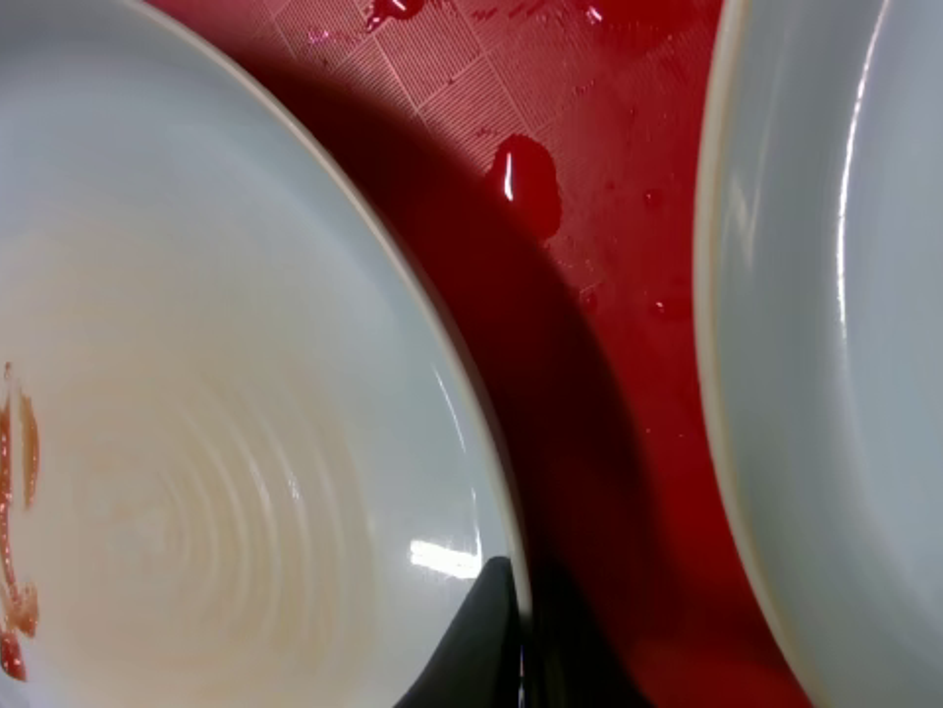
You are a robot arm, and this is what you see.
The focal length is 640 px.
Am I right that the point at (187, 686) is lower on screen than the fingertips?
Yes.

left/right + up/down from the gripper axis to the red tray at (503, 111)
You'd move 0.3 cm left and 6.5 cm up.

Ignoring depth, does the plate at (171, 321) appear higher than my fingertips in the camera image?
Yes.

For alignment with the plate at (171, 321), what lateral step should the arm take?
Looks like 6.0 cm left.

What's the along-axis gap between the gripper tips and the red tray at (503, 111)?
2.1 cm forward.

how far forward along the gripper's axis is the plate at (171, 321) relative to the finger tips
2.8 cm more.

